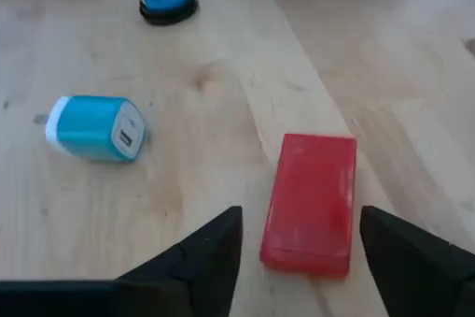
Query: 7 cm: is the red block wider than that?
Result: No
